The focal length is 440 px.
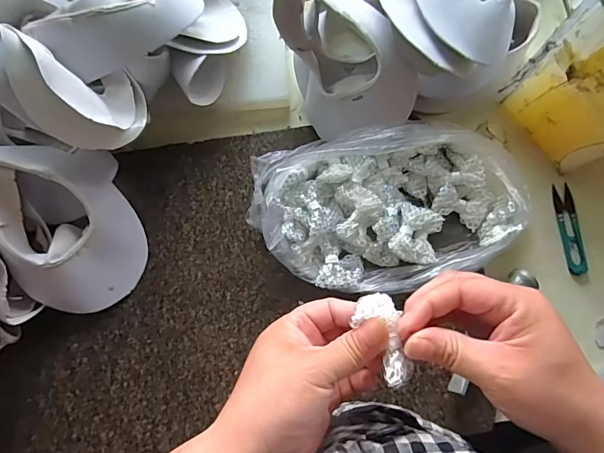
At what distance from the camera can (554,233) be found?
0.48 meters

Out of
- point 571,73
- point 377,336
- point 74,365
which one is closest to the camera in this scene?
point 377,336

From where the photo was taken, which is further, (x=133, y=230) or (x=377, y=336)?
(x=133, y=230)

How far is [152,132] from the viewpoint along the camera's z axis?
0.52 meters

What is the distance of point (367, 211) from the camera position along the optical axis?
44.1 centimetres

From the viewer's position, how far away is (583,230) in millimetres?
480

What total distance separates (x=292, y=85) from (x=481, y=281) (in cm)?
34.8

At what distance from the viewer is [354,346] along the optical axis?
26.1cm

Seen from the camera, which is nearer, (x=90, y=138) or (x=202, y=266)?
(x=90, y=138)

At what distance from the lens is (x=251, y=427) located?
23.6 cm

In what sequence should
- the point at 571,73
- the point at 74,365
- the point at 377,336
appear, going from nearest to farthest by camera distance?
the point at 377,336 → the point at 571,73 → the point at 74,365

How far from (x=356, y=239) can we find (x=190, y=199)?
188 millimetres

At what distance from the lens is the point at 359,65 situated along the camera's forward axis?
0.47m

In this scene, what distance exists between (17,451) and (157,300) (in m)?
0.19

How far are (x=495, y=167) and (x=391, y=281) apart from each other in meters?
0.16

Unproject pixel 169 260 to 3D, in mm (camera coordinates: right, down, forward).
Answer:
(-142, 36, 468)

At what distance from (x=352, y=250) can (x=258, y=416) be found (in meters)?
0.24

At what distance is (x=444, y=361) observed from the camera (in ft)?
0.83

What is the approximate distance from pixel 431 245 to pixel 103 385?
363 mm

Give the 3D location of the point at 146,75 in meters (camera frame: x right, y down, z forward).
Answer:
(-0.160, -0.155, 0.448)

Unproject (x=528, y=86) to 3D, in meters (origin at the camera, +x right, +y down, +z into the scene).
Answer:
(0.238, -0.147, 0.458)

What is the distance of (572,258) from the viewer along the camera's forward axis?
471mm
